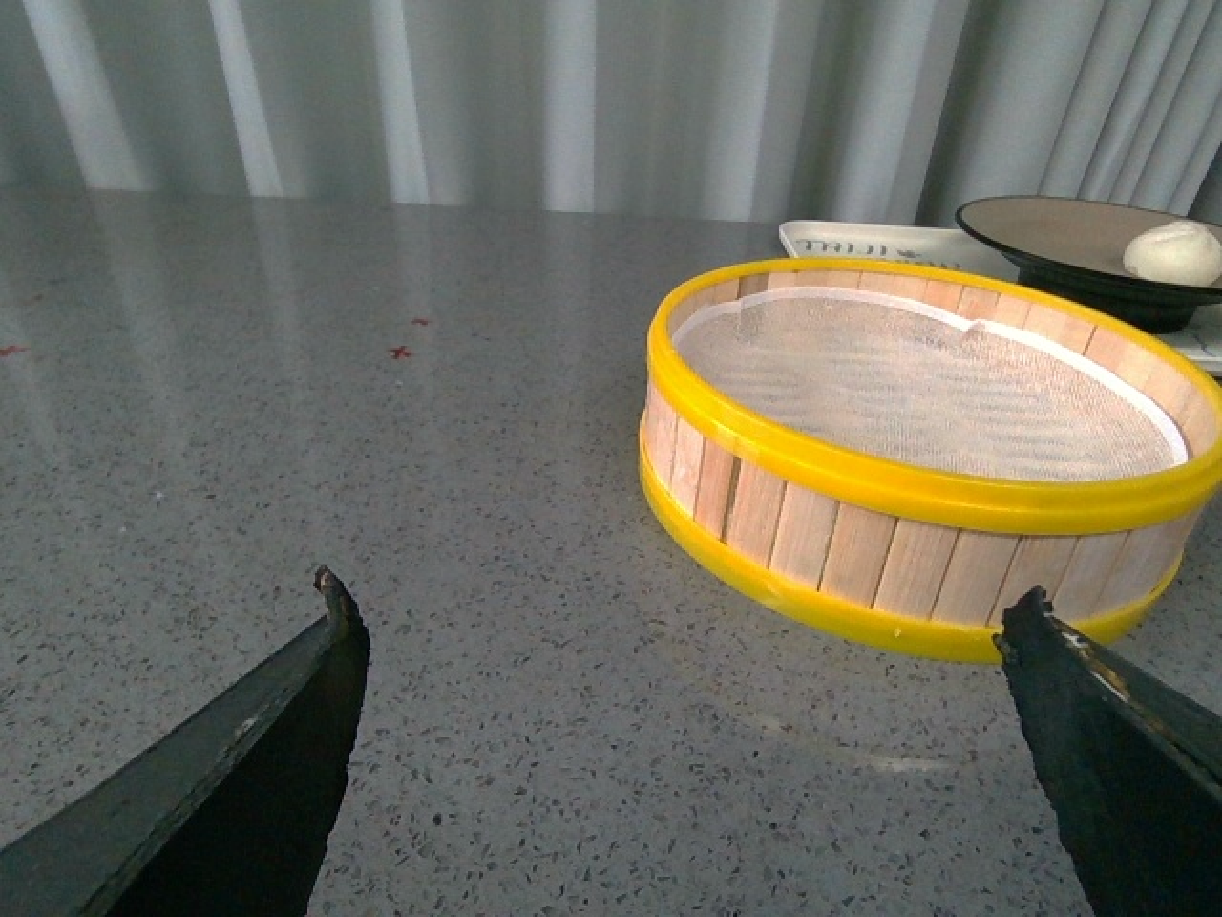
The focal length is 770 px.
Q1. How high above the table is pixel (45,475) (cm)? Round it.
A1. 0 centimeters

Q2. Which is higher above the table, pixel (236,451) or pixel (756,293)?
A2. Pixel (756,293)

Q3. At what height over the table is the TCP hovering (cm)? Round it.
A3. 11 centimeters

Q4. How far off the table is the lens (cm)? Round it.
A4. 18 centimeters

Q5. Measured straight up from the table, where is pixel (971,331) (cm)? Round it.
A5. 4 centimeters

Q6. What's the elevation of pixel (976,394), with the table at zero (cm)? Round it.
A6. 3 centimeters

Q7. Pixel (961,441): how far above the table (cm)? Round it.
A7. 3 centimeters

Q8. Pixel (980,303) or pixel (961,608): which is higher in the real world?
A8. Pixel (980,303)

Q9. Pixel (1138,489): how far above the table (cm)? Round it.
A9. 6 centimeters

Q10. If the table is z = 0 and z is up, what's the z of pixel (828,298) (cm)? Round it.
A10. 5 centimeters

